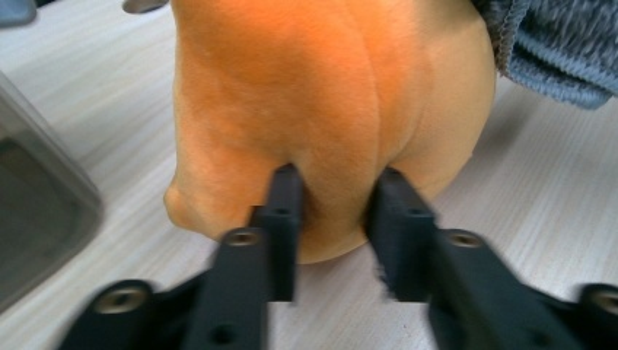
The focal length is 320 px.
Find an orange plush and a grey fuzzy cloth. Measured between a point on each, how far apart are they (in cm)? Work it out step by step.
Orange plush: pixel (337, 86), depth ≈ 9.2 cm
Grey fuzzy cloth: pixel (554, 35), depth ≈ 12.8 cm
Difference in the image plane ≈ 9.7 cm
Depth difference = 12.8 − 9.2 = 3.6 cm
Straight-line distance = √(difference in the image plane² + depth difference²) = √(9.7² + 3.6²) = 10.3 cm
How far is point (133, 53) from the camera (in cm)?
26.6
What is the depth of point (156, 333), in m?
0.060
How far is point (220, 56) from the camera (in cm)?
8.4
